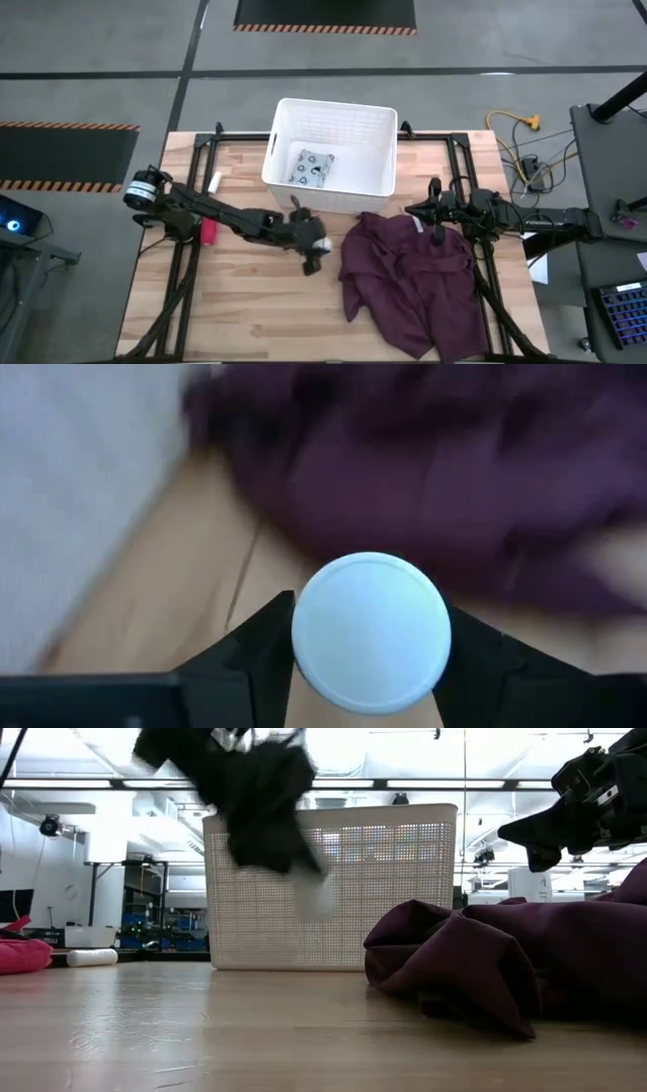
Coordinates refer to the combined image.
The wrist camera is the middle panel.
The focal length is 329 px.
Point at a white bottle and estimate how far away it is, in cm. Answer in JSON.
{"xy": [371, 632], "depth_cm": 7.7}
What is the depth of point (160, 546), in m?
0.218
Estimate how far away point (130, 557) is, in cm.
21.2
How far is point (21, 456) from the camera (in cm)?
11.9
